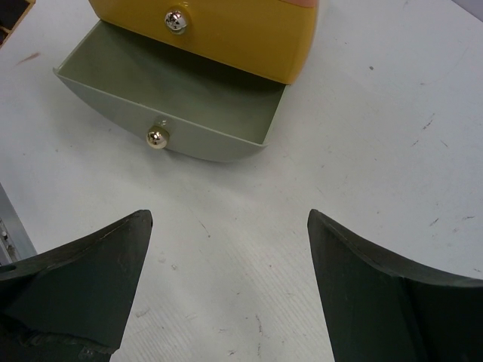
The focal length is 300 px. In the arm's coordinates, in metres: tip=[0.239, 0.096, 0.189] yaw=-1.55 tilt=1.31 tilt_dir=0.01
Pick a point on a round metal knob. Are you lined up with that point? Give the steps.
Round metal knob: at (156, 136)
Where the gripper would land if lowered vertically: (226, 270)
Error right in the picture ~ -0.074 m
Error up in the picture ~ 0.118 m
Picture right, in the arm's axes = (cos(yaw), sin(yaw)) = (cos(-1.55), sin(-1.55)) = (0.021, -1.000)
Picture up, in the arm's axes = (-sin(yaw), cos(yaw)) = (1.000, 0.021)
Move = error right * picture right + error up * picture up = -0.074 * (0.021, -1.000) + 0.118 * (1.000, 0.021) = (0.116, 0.076) m
Goal = tip + move = (0.239, 0.096) + (0.116, 0.076) = (0.355, 0.172) m
Length of the move = sqrt(0.116**2 + 0.076**2) = 0.139 m
Lined up (within 0.02 m)? 0.139 >= 0.02, so no
